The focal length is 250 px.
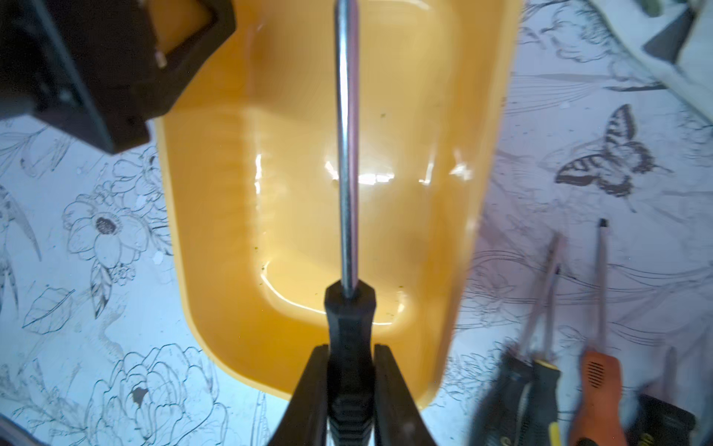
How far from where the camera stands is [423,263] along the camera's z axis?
0.186m

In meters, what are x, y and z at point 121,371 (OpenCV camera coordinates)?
(-0.212, 0.132, 0.232)

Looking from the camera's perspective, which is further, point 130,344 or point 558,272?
point 130,344

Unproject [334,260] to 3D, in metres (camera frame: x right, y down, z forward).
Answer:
(-0.013, 0.031, 0.202)

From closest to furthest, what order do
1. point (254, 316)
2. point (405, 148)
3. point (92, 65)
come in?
point (92, 65) → point (405, 148) → point (254, 316)

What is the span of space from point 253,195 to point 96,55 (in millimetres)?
123

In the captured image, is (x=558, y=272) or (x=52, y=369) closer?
(x=558, y=272)

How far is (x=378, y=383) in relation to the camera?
0.248 feet

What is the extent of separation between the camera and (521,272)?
0.697 feet

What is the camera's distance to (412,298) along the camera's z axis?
0.193 meters

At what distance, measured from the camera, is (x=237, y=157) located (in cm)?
18.3

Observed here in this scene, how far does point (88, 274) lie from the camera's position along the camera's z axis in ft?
0.807

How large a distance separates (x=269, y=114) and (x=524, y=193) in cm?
22.0

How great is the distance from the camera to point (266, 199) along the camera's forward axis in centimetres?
19.9

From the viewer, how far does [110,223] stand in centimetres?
25.0

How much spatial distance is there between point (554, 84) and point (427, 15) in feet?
0.534

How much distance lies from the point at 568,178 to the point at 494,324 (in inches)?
5.32
